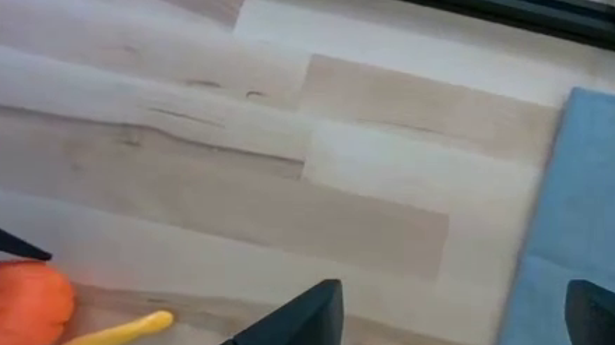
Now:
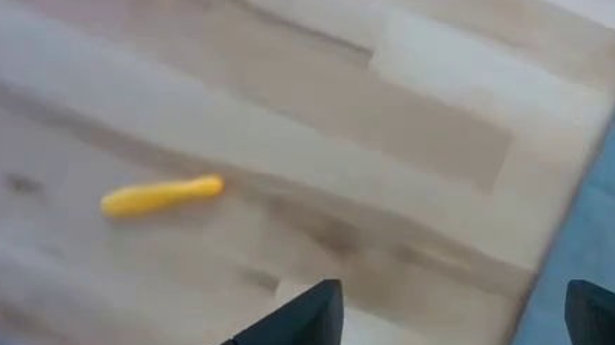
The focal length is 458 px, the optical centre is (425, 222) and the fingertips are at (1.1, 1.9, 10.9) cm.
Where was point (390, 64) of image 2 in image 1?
[322, 171]
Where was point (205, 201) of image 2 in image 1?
[157, 335]
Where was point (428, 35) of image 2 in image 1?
[354, 137]
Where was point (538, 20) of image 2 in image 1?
[455, 105]
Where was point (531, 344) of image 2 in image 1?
out of view
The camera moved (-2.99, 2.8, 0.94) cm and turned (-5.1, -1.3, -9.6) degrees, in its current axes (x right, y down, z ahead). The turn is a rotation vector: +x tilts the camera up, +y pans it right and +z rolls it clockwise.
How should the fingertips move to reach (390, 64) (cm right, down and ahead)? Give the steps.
In image 1: (322, 171)
Lens distortion: small
With the camera's turn undone = (322, 171) rotated by (5.1, 1.3, 9.6) degrees = (345, 114)
Disparity in y = 114 - 64 = 50 px
Pixels from centre = 114 - 222 = -108 px
Depth = (focal length * move down - pixels from centre * move ahead) / disparity = (458 * 2.8 - (-108) * 0.94) / 50 = (1282.4 - (-101.52)) / 50 = 1383.92 / 50 = 27.7 cm
Right of the camera = (x - centre x) * depth / focal length = (390 - 425) * 27.7 / 458 = -2.1 cm
Down from the camera = (y - centre y) * depth / focal length = (64 - 222) * 27.7 / 458 = -9.6 cm
Offset = (right, down, depth) - fingertips = (-2.1, -9.6, 27.7) - (1.1, 1.9, 10.9) = (-3.2, -11.5, 16.8) cm
Between the fingers? no
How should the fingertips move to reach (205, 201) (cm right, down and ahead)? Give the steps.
In image 1: (157, 335)
Lens distortion: small
With the camera's turn undone = (157, 335) rotated by (5.1, 1.3, 9.6) degrees = (163, 248)
Disparity in y = 248 - 201 = 47 px
Pixels from centre = 248 - 222 = 26 px
Depth = (focal length * move down - pixels from centre * move ahead) / disparity = (458 * 2.8 - 26 * 0.94) / 47 = (1282.4 - 24.44) / 47 = 1257.96 / 47 = 26.8 cm
Right of the camera = (x - centre x) * depth / focal length = (205 - 425) * 26.8 / 458 = -12.9 cm
Down from the camera = (y - centre y) * depth / focal length = (201 - 222) * 26.8 / 458 = -1.2 cm
Offset = (right, down, depth) - fingertips = (-12.9, -1.2, 26.8) - (1.1, 1.9, 10.9) = (-14.0, -3.1, 15.9) cm
Between the fingers? no
